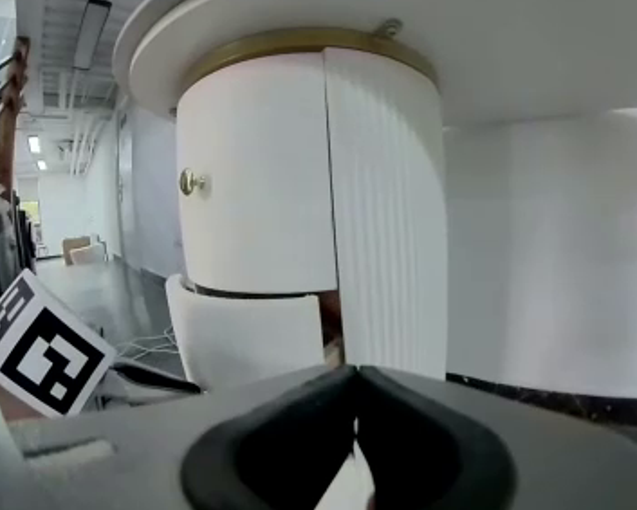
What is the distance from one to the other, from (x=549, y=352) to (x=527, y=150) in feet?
1.583

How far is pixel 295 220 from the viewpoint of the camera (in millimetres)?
245

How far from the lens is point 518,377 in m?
0.556

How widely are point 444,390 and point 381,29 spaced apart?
296 mm

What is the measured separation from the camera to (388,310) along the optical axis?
273mm

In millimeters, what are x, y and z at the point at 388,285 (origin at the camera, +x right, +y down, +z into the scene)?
(71, 32, 269)

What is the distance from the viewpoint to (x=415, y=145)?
0.857 feet

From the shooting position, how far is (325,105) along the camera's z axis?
0.227 m

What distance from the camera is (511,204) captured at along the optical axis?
51.2cm

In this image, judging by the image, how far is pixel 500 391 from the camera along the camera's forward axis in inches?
23.21

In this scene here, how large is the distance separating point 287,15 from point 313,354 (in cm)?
30.5

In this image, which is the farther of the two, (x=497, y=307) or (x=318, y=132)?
(x=497, y=307)

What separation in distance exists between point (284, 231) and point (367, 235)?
0.077 meters

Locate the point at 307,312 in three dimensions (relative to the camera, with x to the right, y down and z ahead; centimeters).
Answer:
(-1.0, 5.2, 24.6)

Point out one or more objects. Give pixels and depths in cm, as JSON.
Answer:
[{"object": "pedestal", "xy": [302, 202], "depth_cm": 24.1}]

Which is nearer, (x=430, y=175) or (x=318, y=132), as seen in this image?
(x=318, y=132)

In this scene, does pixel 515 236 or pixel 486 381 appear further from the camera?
pixel 486 381

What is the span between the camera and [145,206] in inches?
94.19
